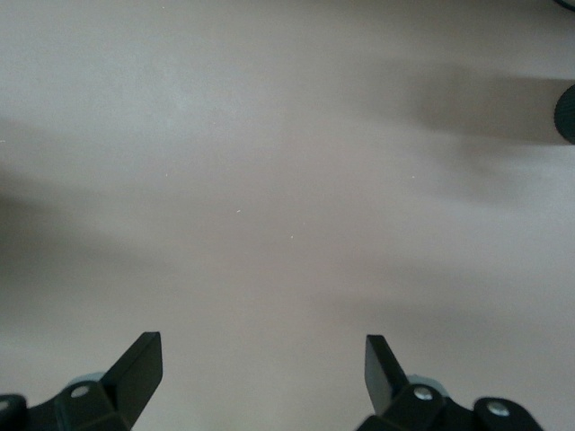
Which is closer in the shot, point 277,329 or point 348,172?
point 348,172

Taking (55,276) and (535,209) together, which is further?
(55,276)

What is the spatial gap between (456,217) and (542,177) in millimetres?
144

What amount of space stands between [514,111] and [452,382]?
0.46m

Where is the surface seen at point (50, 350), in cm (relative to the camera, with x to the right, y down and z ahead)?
(-43.1, 24.1, 62.1)

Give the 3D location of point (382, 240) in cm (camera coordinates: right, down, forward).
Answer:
(15.0, 3.8, 56.6)

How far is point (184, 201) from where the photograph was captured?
57.2 centimetres

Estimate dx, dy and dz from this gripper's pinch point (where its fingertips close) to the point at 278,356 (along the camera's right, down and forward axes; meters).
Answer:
(-0.010, 0.182, 0.439)

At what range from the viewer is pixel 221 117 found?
550 millimetres

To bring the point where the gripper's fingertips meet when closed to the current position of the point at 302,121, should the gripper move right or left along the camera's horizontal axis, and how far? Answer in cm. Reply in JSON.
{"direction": "right", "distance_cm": 3.0}

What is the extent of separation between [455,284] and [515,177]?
0.19 metres

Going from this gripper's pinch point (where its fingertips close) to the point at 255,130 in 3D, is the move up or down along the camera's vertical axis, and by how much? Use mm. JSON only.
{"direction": "up", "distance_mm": 196}

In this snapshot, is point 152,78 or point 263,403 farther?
point 263,403

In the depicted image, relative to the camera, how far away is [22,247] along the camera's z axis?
59.5 centimetres

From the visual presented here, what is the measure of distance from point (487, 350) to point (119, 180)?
681 millimetres

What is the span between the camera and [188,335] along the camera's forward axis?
0.60 m

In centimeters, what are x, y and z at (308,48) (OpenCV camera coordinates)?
(2.9, -25.9, 52.9)

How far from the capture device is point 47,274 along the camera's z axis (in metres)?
0.60

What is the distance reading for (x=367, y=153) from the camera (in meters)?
0.55

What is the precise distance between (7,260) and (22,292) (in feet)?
0.20

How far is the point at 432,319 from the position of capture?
581mm

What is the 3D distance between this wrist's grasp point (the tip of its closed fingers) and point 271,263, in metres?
0.42

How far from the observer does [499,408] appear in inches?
3.73

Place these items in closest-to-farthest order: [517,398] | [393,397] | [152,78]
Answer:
1. [393,397]
2. [152,78]
3. [517,398]

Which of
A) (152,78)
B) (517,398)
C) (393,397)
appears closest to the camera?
(393,397)

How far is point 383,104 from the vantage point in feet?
1.76

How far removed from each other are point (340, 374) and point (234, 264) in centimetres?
26.6
